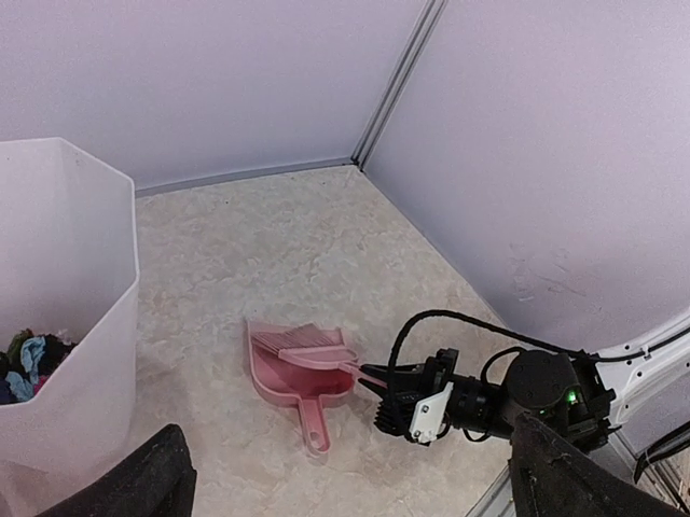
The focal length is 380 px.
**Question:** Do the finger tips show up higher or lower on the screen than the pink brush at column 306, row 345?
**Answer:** The finger tips are lower in the frame.

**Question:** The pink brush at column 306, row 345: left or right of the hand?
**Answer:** The lateral correction needed for the pink brush at column 306, row 345 is to the left.

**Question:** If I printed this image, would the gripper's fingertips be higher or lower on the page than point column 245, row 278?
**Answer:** In the image, the gripper's fingertips appear lower than point column 245, row 278.

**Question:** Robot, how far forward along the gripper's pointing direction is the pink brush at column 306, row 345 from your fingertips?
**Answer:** The gripper's remaining advance to be level with the pink brush at column 306, row 345 is 36.1 centimetres.

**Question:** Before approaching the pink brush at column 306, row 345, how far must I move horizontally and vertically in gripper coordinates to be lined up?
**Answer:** To center the pink brush at column 306, row 345 on the tool axis, the gripper moves 5.5 centimetres left and 25.6 centimetres down.

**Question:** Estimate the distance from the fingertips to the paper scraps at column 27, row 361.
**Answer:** Right now, the paper scraps at column 27, row 361 are 37.9 centimetres from the gripper tips.

